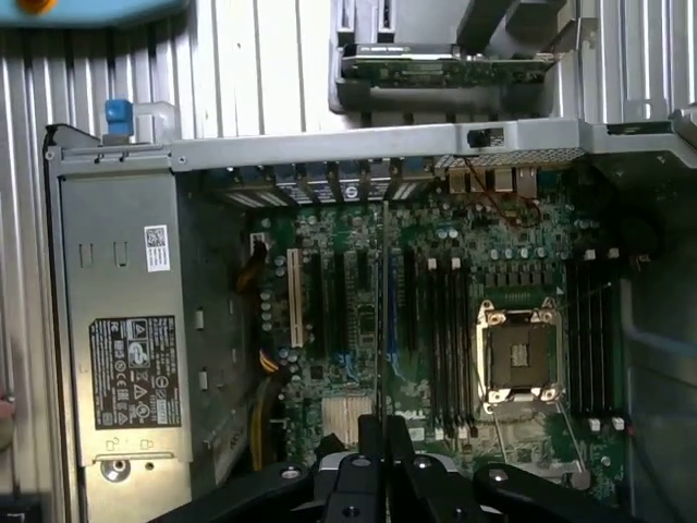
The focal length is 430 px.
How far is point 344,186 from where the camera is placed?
299 millimetres

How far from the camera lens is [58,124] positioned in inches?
9.56

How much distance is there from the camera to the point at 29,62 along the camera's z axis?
16.03 inches

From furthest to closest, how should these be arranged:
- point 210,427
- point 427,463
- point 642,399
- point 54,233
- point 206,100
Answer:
point 206,100
point 642,399
point 210,427
point 54,233
point 427,463

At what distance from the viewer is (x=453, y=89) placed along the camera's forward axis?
1.299 feet

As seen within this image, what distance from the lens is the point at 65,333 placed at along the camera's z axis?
9.47 inches

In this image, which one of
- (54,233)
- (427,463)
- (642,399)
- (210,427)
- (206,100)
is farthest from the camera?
(206,100)

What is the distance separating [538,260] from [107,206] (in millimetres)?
339

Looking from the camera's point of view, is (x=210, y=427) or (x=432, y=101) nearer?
(x=210, y=427)

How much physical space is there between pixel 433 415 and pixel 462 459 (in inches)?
1.93

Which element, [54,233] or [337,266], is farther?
[337,266]

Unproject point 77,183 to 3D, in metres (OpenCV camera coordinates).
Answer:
(-0.152, -0.047, 0.239)

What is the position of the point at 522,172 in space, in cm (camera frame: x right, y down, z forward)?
(14.3, -7.7, 35.0)

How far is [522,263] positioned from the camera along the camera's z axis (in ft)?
1.253

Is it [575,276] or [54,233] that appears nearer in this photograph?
[54,233]

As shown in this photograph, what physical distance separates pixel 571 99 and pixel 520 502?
408mm

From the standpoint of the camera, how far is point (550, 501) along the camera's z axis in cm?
8.9

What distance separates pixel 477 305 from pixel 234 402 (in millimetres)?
222

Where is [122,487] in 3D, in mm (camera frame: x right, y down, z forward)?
(-130, 128, 245)

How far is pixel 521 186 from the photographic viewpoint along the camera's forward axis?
35.2 cm

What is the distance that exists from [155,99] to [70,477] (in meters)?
0.324

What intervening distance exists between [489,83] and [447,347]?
0.751 ft

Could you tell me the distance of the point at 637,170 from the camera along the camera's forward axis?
0.291m
